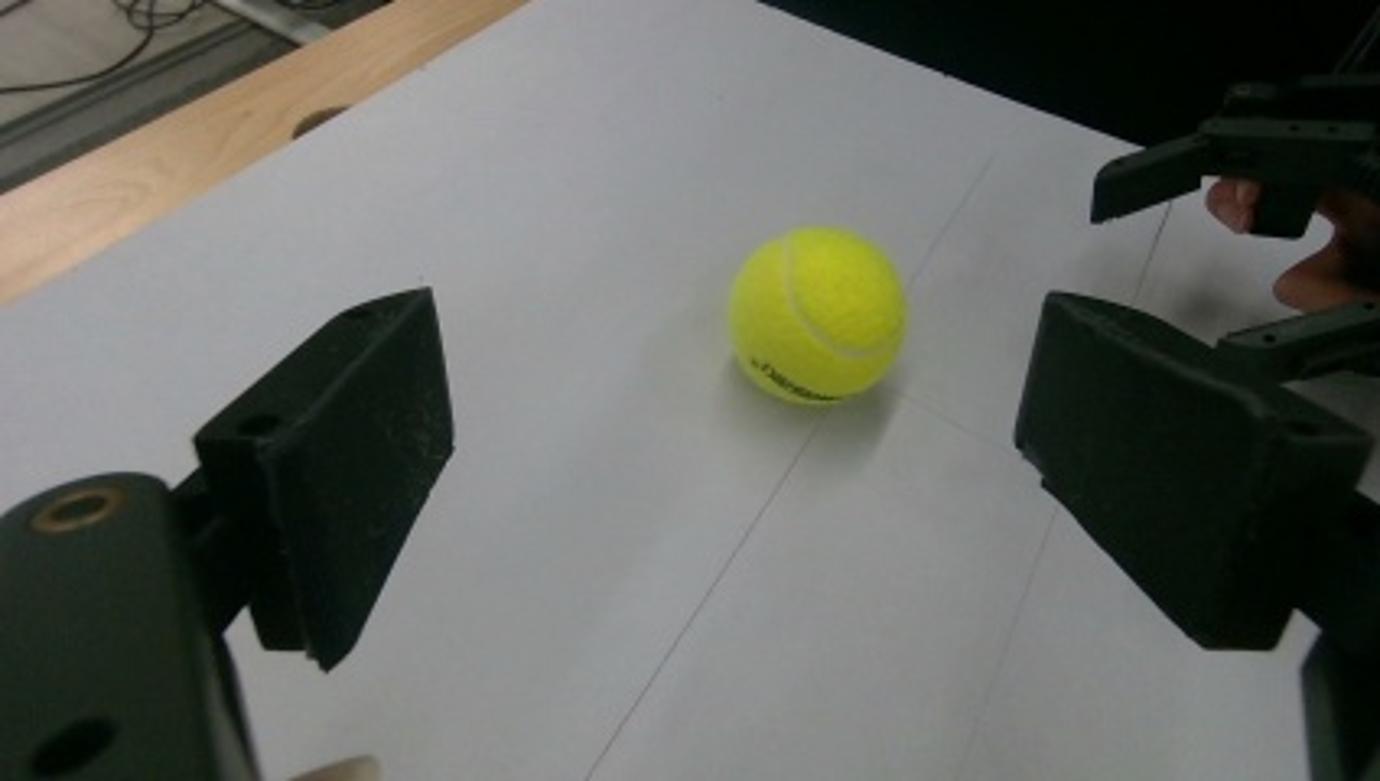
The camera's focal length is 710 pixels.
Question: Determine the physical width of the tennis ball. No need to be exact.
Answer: 62 millimetres

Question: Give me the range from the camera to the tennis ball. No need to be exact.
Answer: 239 millimetres

